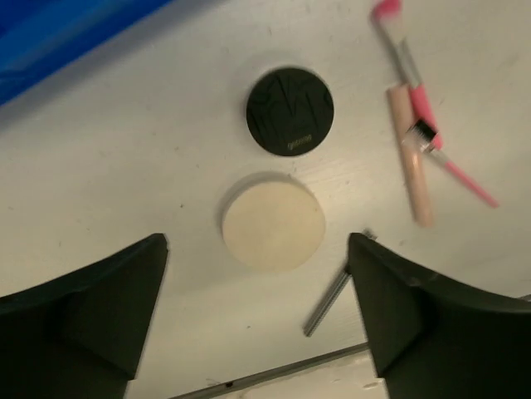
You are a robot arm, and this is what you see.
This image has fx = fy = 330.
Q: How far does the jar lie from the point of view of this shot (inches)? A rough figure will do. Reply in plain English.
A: Along the camera's viewing axis, the jar is 9 in out.
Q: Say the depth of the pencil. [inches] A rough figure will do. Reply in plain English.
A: The depth of the pencil is 13 in.
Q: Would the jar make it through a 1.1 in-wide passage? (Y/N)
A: N
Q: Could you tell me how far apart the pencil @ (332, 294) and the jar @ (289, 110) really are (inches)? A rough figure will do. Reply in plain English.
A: The pencil and the jar are 7 in apart.
